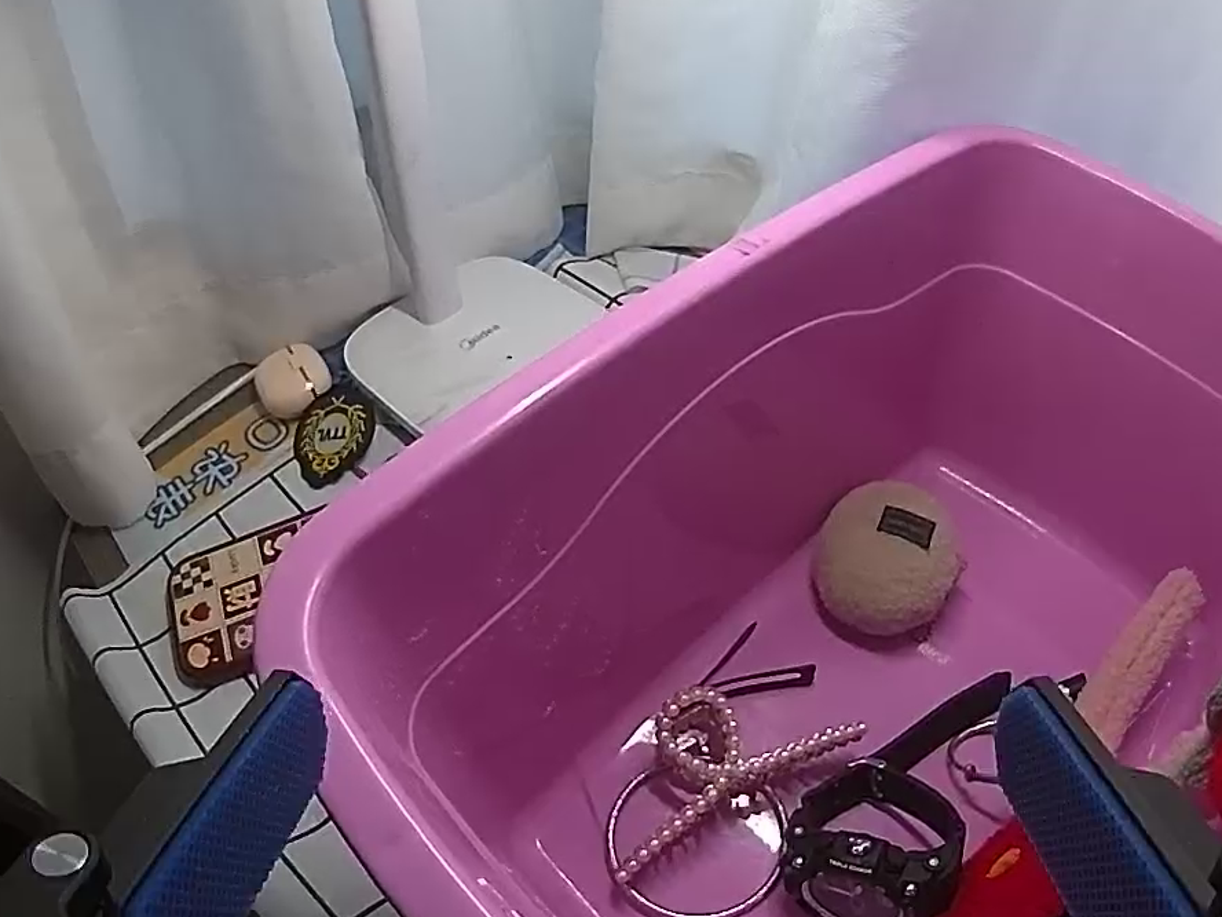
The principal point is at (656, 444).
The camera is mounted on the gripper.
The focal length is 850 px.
Measured from the camera, what are the coordinates of the black watch along x right, y down, z forward? Please use millimetres. (70, 137, 252)
Using a camera-centered coordinate system with x right, y down, z forward, where is the beige round puff, in millimetres? (99, 50, 352)
Could you estimate the x, y, z coordinates of the white desk lamp relative to the camera? I'd like them in millimetres, and the axes are x right, y down, z forward. (-116, -61, 485)
Camera-frame coordinates of the pearl hair clip (x right, y down, z forward), in millimetres? (28, 125, 311)
Estimate where the black hair pin is relative to the camera in 3D, returning x, y, z in millimetres with axes x right, y down, z forward. (45, 101, 352)
